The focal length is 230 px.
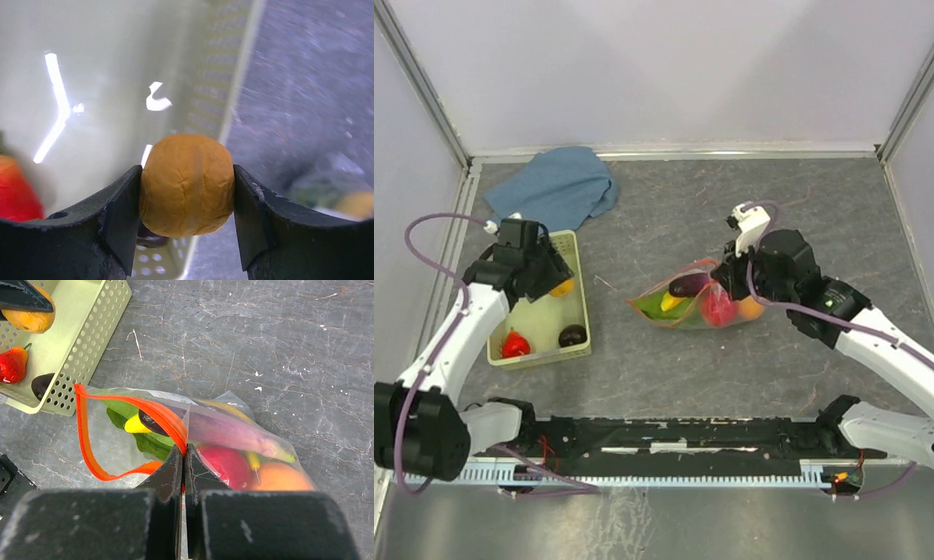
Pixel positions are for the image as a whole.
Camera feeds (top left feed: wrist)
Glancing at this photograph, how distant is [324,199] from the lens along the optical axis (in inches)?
11.15

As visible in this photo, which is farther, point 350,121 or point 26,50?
point 350,121

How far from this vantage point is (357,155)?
39.2 cm

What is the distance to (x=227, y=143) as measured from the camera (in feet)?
0.954

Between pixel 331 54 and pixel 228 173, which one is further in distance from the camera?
pixel 331 54

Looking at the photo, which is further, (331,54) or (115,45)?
(331,54)

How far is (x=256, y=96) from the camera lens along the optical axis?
28.5cm

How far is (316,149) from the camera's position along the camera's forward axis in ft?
1.154

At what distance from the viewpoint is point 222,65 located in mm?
195

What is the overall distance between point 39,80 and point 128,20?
0.315ft

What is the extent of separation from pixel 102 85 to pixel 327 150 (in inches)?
13.50

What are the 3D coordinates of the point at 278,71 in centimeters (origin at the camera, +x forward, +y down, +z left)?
(28.6, -8.6, -11.1)

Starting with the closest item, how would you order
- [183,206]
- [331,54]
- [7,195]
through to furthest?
[183,206], [7,195], [331,54]

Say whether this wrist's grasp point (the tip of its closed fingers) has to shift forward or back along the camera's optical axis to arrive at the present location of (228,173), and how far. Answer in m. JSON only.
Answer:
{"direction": "back", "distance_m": 0.030}

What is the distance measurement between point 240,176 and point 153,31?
0.174m

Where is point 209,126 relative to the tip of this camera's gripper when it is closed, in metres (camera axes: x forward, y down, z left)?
(0.063, -0.032, -0.019)

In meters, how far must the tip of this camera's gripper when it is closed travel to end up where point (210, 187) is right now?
0.039

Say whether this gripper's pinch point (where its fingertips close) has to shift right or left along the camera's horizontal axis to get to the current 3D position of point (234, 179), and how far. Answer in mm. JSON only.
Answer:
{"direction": "right", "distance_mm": 27}

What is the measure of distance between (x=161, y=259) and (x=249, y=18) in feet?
0.782

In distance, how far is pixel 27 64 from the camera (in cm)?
19.3

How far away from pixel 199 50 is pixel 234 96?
0.089 m

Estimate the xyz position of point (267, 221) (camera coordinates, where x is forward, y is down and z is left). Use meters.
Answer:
(0.075, 0.027, -0.026)

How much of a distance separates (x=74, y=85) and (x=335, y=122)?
0.361 metres

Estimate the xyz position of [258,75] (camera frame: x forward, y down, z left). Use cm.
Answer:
(27.7, -7.8, -8.2)

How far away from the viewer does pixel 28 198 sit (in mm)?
197

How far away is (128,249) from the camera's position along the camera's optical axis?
102mm

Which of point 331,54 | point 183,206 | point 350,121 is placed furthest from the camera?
point 350,121
